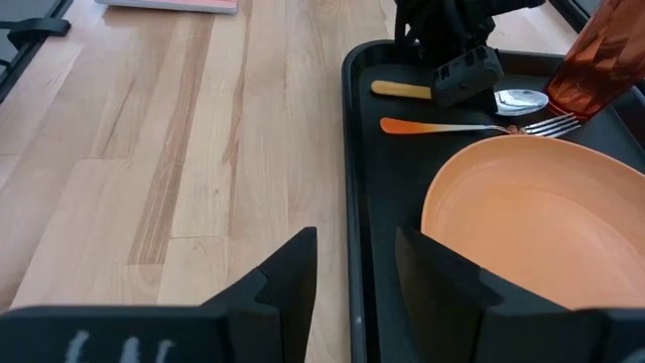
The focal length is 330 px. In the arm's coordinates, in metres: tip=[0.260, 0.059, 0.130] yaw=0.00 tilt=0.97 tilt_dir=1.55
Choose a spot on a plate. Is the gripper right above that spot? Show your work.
Plate: pixel (534, 207)
Going straight down, the gripper lands at: (334, 328)
Gap right in the picture ≈ 0.182 m
Gap up in the picture ≈ 0.103 m
Picture right, in the arm's axes = (cos(yaw), sin(yaw)) = (cos(0.00), sin(0.00)) = (1.000, 0.000)
Picture up, in the arm's axes = (-sin(yaw), cos(yaw)) = (0.000, 1.000)
Move = gap right * picture right + gap up * picture up = 0.182 * (1.000, 0.000) + 0.103 * (0.000, 1.000) = (0.182, 0.103) m
New position = tip + move = (0.260, 0.059) + (0.182, 0.103) = (0.442, 0.162) m
Length of the move = sqrt(0.182^2 + 0.103^2) = 0.209 m
Lined up (within 0.02 m)? 0.209 >= 0.02, so no
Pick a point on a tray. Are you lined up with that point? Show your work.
Tray: pixel (393, 162)
Going straight down, the gripper lands at: (334, 328)
Gap right in the picture ≈ 0.058 m
Gap up in the picture ≈ 0.147 m
Picture right, in the arm's axes = (cos(yaw), sin(yaw)) = (cos(0.00), sin(0.00)) = (1.000, 0.000)
Picture up, in the arm's axes = (-sin(yaw), cos(yaw)) = (0.000, 1.000)
Move = gap right * picture right + gap up * picture up = 0.058 * (1.000, 0.000) + 0.147 * (0.000, 1.000) = (0.058, 0.147) m
New position = tip + move = (0.260, 0.059) + (0.058, 0.147) = (0.318, 0.206) m
Length of the move = sqrt(0.058^2 + 0.147^2) = 0.158 m
Lined up (within 0.02 m)? 0.158 >= 0.02, so no
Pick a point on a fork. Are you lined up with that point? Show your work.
Fork: pixel (551, 127)
Going straight down, the gripper lands at: (334, 328)
Gap right in the picture ≈ 0.243 m
Gap up in the picture ≈ 0.209 m
Picture right, in the arm's axes = (cos(yaw), sin(yaw)) = (cos(0.00), sin(0.00)) = (1.000, 0.000)
Picture up, in the arm's axes = (-sin(yaw), cos(yaw)) = (0.000, 1.000)
Move = gap right * picture right + gap up * picture up = 0.243 * (1.000, 0.000) + 0.209 * (0.000, 1.000) = (0.243, 0.209) m
New position = tip + move = (0.260, 0.059) + (0.243, 0.209) = (0.503, 0.268) m
Length of the move = sqrt(0.243^2 + 0.209^2) = 0.321 m
Lined up (within 0.02 m)? 0.321 >= 0.02, so no
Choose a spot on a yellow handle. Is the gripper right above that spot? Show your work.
Yellow handle: pixel (384, 87)
Going straight down, the gripper lands at: (334, 328)
Gap right in the picture ≈ 0.058 m
Gap up in the picture ≈ 0.249 m
Picture right, in the arm's axes = (cos(yaw), sin(yaw)) = (cos(0.00), sin(0.00)) = (1.000, 0.000)
Picture up, in the arm's axes = (-sin(yaw), cos(yaw)) = (0.000, 1.000)
Move = gap right * picture right + gap up * picture up = 0.058 * (1.000, 0.000) + 0.249 * (0.000, 1.000) = (0.058, 0.249) m
New position = tip + move = (0.260, 0.059) + (0.058, 0.249) = (0.318, 0.308) m
Length of the move = sqrt(0.058^2 + 0.249^2) = 0.256 m
Lined up (within 0.02 m)? 0.256 >= 0.02, so no
